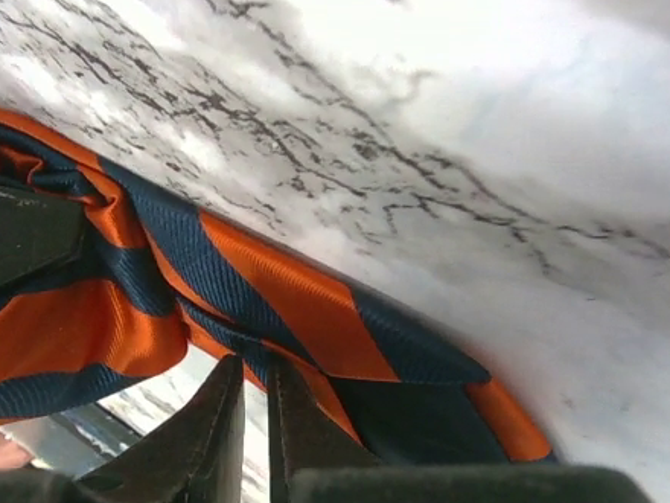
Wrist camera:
[request] distance from point (95,435) to point (428,108) in metres?
[reply] 0.37
[request] Camera-wise, point (370,400) or point (95,435), which is closer?
[reply] point (370,400)
[request] distance from camera to point (421,226) in metres?
[reply] 0.09
[request] I need to know: is point (512,355) over 0.06 m from the camera? Write 1 for yes and 0 for no.
[reply] 1
[request] please estimate depth for point (431,151)
Report lengths in metres.
[reply] 0.08
[request] Range to point (637,249) in metres?
[reply] 0.08
